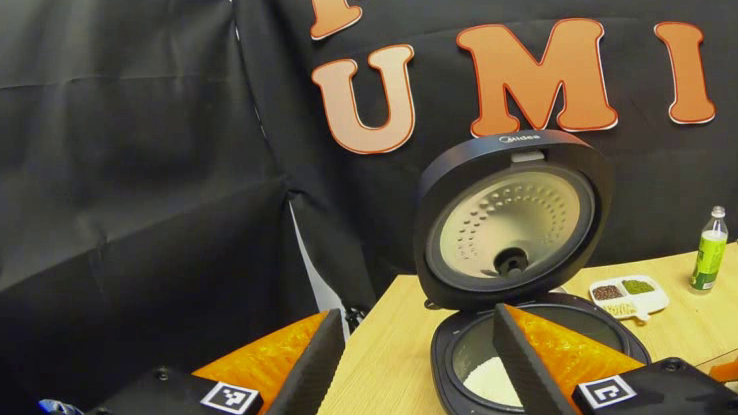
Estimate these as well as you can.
**Question:** Is the point at (508,340) less than 200 mm from the camera? Return JSON.
**Answer:** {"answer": true}

**Question:** How much distance separates the camera from the point at (304,242), in millimeters? Return JSON.
**Answer:** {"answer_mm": 1175}

**Question:** From where this photo was taken, how far away is the point at (493,230), in millimeters? Return JSON.
**Answer:** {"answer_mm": 331}

**Question:** Which of the point at (590,3) and the point at (491,296) is at the front, depth-wise? Return JSON.
**Answer:** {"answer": "point at (491,296)"}

